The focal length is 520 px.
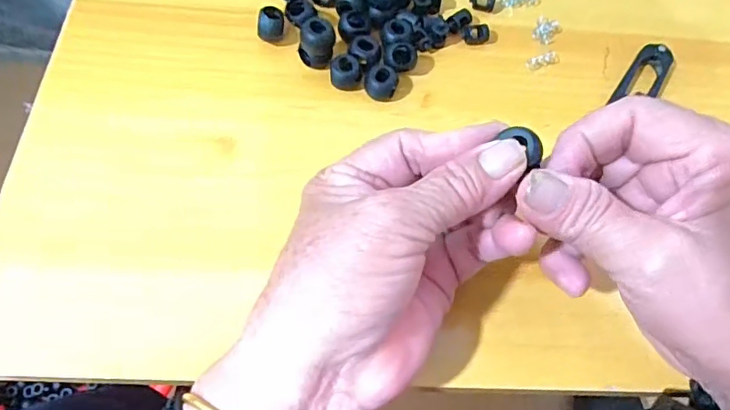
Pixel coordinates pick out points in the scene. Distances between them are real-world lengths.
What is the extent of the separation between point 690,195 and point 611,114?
3.5cm

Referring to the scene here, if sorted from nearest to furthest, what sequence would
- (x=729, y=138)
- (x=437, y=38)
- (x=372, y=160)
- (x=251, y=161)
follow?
(x=729, y=138) < (x=372, y=160) < (x=251, y=161) < (x=437, y=38)

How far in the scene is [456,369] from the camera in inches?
8.37

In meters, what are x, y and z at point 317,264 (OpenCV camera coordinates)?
(-0.015, 0.018, 0.161)

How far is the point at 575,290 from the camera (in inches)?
7.65

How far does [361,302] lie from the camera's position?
156mm

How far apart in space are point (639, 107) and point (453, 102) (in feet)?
0.38

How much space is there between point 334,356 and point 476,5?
0.749 feet

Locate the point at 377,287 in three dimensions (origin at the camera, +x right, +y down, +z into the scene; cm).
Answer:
(0.4, 2.5, 15.7)

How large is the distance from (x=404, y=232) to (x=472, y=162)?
0.04m

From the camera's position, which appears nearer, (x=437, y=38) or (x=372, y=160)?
(x=372, y=160)

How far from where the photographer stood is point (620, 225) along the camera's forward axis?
0.530 ft

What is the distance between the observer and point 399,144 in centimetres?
20.0

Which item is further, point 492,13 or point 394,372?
point 492,13

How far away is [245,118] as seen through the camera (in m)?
0.26

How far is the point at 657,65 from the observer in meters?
0.29

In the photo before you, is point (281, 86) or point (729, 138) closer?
point (729, 138)

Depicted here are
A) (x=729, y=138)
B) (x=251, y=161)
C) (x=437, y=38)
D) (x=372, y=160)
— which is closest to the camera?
(x=729, y=138)

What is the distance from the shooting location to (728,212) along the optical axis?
0.15m

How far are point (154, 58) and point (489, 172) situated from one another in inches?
7.56

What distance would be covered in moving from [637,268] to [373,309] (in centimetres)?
7.9

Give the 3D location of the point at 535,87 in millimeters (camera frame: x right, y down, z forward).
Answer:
(93, -64, 284)

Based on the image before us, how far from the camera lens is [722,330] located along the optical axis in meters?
0.15
